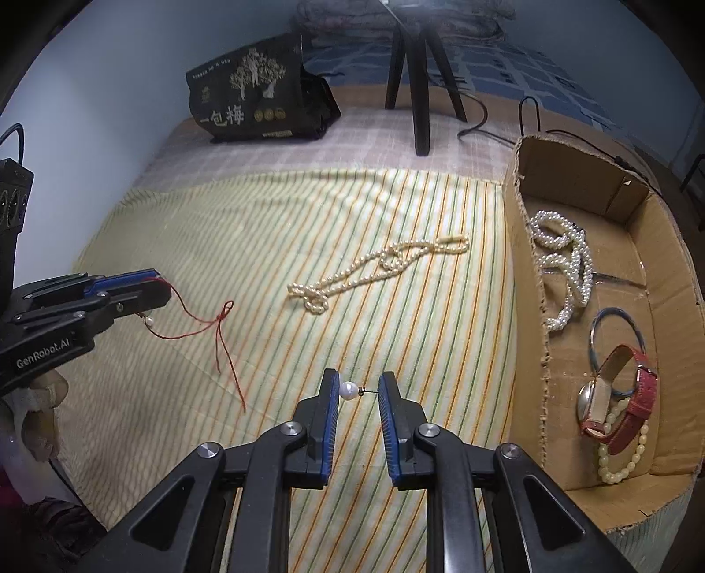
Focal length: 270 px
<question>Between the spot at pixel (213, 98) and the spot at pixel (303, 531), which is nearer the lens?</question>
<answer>That would be the spot at pixel (303, 531).</answer>
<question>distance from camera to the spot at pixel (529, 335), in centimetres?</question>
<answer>Roughly 12.0 centimeters.</answer>
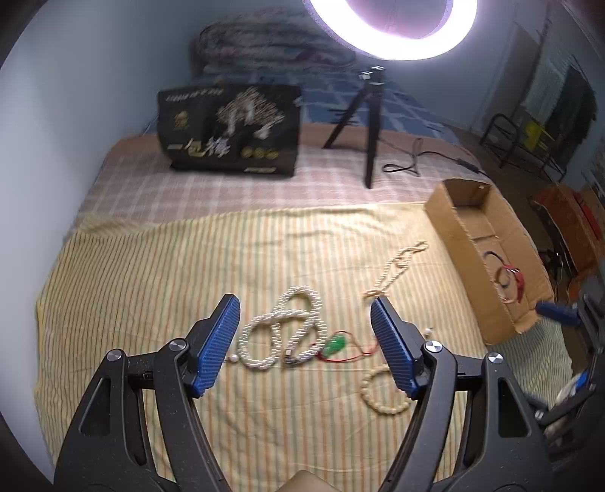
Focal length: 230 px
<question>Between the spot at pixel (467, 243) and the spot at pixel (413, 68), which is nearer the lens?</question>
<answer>That would be the spot at pixel (467, 243).</answer>
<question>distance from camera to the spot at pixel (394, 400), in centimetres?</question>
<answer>Roughly 19.0 centimeters.</answer>
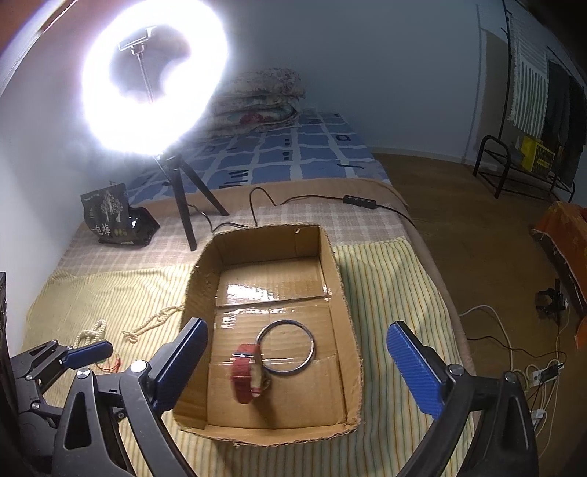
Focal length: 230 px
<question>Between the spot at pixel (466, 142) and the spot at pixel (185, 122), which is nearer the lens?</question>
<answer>That would be the spot at pixel (185, 122).</answer>
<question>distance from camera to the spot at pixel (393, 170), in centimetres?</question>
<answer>Roughly 131.7 centimeters.</answer>
